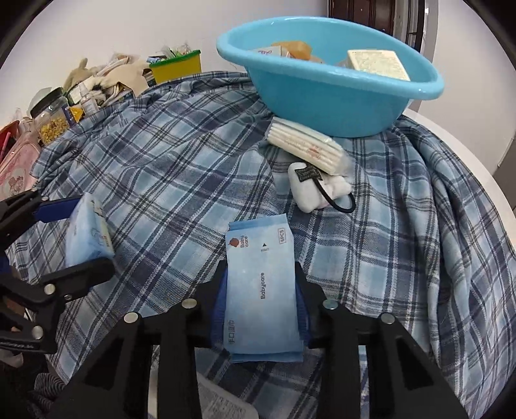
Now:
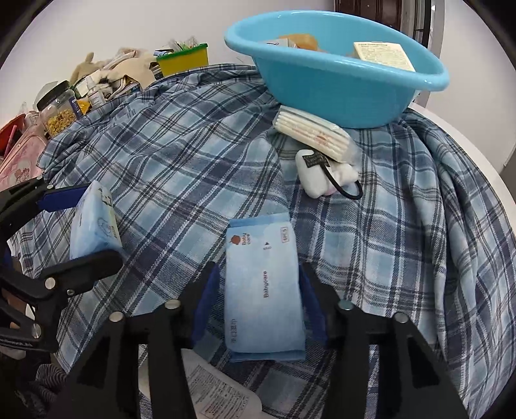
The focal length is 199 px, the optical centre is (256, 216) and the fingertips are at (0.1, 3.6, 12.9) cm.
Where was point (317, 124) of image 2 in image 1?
[310, 136]
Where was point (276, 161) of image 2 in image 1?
[269, 174]
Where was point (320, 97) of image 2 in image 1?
[312, 107]
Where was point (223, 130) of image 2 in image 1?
[215, 142]
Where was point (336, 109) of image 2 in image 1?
[329, 119]
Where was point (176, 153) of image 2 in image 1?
[169, 165]
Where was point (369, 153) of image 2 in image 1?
[362, 163]
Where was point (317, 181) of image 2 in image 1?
[309, 196]
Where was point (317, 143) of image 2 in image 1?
[310, 156]
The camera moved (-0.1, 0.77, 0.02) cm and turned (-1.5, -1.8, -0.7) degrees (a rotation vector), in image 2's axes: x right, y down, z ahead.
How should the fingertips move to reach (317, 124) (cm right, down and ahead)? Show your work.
Same point in image 1: (310, 136)
Lens distortion: too large to triangulate
Depth by eye ≈ 14.9 cm
Right of the camera ≈ 5.1 cm
Down from the camera ≈ -7.7 cm
Offset = (right, down, depth) - fingertips = (5.1, -7.7, 14.9) - (0.1, 3.6, 12.9) = (5.0, -11.3, 2.0) cm
Is that point where the fingertips would close? no
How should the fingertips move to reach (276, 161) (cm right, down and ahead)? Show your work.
Same point in image 1: (269, 174)
Lens distortion: small
Corrected for the turn = (269, 174) rotated by (1.5, 1.8, 0.7) degrees = (276, 169)
Shift in y = 169 - 161 = 8 px, too small to triangulate
Depth by eye ≈ 17.2 cm
Right of the camera ≈ 1.8 cm
Down from the camera ≈ -4.9 cm
Offset = (right, down, depth) - fingertips = (1.8, -4.9, 17.2) - (0.1, 3.6, 12.9) = (1.7, -8.5, 4.3) cm
Is that point where the fingertips would close? no
